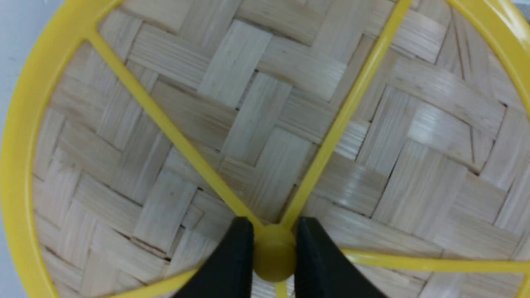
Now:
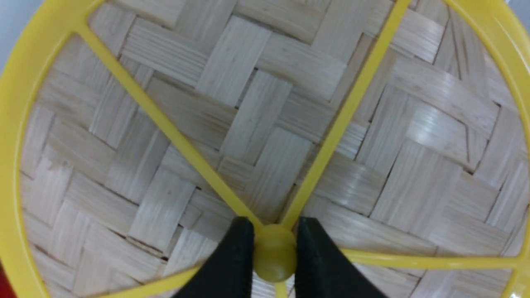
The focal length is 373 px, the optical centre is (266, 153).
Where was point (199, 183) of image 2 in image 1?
moved
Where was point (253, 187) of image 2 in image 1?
moved
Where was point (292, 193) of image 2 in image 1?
moved
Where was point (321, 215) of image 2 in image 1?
moved
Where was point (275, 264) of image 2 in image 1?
moved
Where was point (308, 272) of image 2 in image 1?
on the gripper
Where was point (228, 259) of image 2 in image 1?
on the gripper
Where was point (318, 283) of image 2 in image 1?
on the gripper
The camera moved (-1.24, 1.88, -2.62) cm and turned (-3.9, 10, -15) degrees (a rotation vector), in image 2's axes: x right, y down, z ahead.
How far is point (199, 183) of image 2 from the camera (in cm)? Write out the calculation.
Same point in image 1: it moved, so can't triangulate
Depth by eye ~ 11.1 cm
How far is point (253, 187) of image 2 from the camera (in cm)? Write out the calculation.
Same point in image 1: it moved, so can't triangulate
Depth by eye ~ 11.1 cm
